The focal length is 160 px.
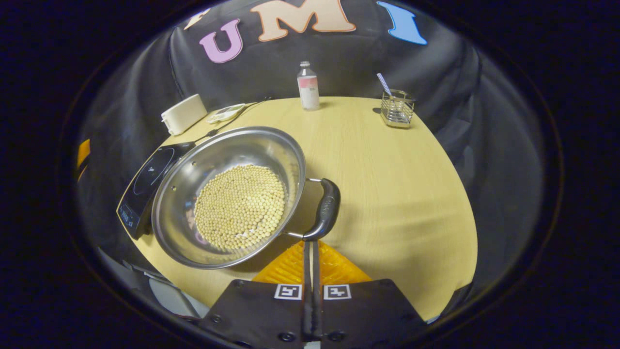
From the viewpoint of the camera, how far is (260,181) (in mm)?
271

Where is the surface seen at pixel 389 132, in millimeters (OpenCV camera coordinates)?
(206, -137, 352)

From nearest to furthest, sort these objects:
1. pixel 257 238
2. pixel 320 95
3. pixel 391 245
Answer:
pixel 391 245, pixel 257 238, pixel 320 95

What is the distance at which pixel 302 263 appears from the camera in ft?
0.333

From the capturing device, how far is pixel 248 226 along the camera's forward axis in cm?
21.5

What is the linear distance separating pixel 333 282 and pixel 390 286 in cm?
3.7

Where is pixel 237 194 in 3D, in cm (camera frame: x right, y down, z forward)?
(-13.1, 3.3, 25.8)

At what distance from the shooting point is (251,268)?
174 millimetres

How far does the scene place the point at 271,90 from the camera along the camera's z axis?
591 millimetres

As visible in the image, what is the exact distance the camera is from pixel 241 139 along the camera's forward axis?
0.278 m

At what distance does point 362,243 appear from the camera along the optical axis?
0.187m

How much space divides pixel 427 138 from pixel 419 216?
26.9cm

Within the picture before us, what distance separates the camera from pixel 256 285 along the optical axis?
0.066 metres

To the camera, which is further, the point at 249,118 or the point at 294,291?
the point at 249,118

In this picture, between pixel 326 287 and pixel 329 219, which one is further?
pixel 329 219

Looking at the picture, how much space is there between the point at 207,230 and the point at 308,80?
0.498m

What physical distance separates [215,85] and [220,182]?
704 millimetres

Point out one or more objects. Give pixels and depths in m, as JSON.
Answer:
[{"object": "table", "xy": [387, 165], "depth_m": 0.277}]
